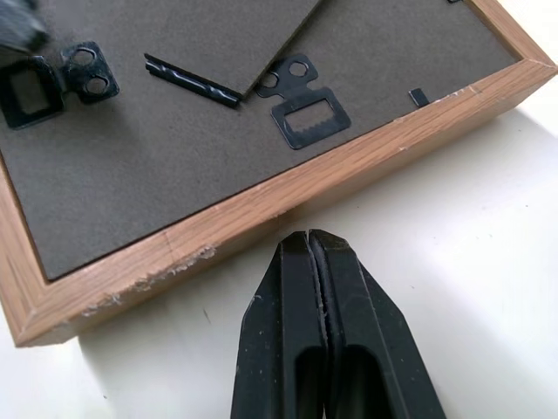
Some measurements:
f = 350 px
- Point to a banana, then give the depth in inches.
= not visible
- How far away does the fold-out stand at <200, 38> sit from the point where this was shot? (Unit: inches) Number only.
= 4.1
